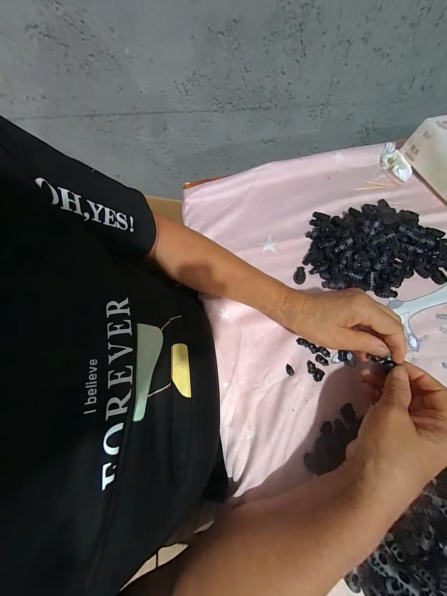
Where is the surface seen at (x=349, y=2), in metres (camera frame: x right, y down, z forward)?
(0.270, -0.635, 0.466)

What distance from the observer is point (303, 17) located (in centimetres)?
47.9

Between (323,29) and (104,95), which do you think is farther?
(104,95)

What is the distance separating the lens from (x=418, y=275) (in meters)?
0.345

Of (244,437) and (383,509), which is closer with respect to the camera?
(383,509)

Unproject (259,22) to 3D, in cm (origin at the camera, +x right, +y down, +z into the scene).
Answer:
(7.9, -60.6, 47.7)

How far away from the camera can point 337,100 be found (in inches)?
24.32

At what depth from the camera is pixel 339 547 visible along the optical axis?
0.171m

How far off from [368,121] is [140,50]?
0.665 m

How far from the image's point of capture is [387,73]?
0.567 metres

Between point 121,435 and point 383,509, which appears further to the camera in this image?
point 383,509

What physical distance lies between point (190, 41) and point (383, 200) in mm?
569

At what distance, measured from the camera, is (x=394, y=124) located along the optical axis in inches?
26.84

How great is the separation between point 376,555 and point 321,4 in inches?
36.10

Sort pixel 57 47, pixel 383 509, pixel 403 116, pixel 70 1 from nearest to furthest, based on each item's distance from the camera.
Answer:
pixel 383 509, pixel 70 1, pixel 57 47, pixel 403 116

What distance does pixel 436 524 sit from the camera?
0.213 meters

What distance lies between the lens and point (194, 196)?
41.7 centimetres

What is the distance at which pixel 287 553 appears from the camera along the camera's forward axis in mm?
182

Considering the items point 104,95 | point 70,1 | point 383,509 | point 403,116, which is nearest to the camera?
point 383,509

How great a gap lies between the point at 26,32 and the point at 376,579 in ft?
3.447

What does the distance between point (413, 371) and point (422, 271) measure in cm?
19.9

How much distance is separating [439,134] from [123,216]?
1.836ft

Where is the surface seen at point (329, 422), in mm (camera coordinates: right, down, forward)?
(129, 152, 264)
